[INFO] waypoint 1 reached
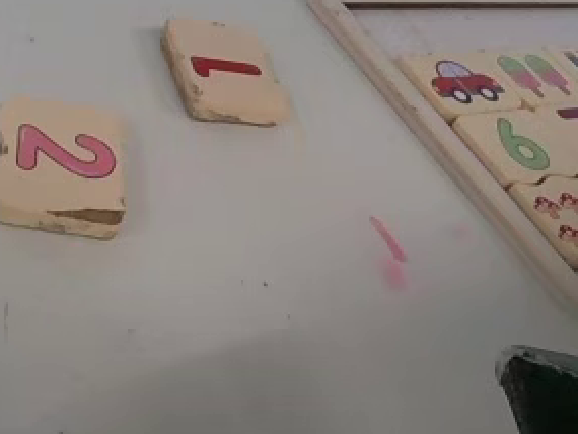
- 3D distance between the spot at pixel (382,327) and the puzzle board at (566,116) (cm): 12.7
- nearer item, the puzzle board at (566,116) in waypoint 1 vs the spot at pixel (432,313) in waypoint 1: spot at pixel (432,313) in waypoint 1
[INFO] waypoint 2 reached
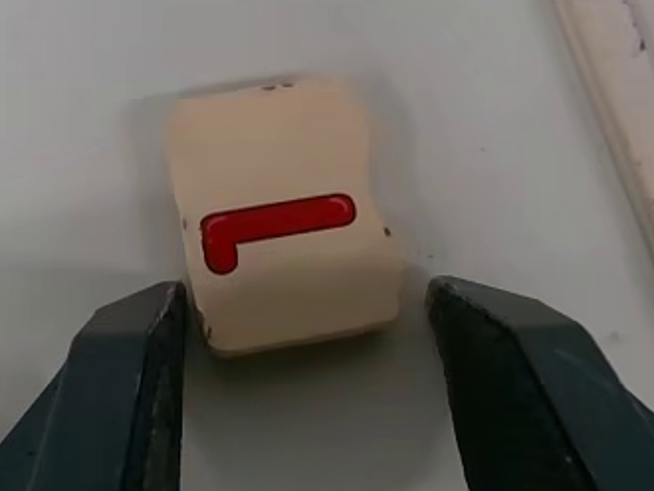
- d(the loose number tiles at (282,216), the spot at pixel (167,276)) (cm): 1.8
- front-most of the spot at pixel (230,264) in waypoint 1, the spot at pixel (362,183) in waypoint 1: spot at pixel (230,264) in waypoint 1
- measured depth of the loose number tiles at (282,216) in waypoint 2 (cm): 10.3
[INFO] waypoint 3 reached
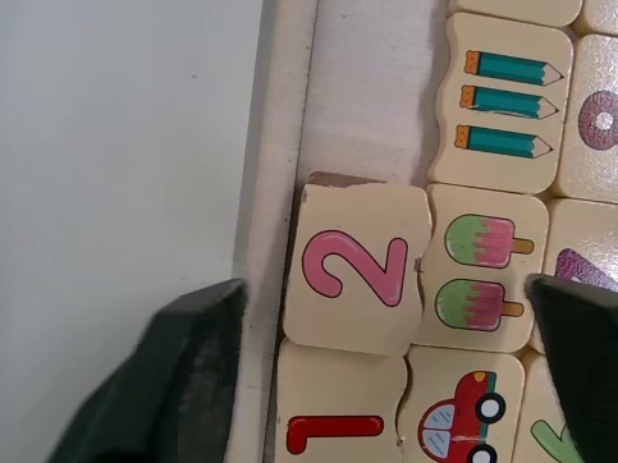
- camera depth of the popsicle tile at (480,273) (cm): 10.7
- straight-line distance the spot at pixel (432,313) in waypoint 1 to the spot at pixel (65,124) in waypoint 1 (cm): 9.2
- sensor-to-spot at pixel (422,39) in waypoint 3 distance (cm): 10.6
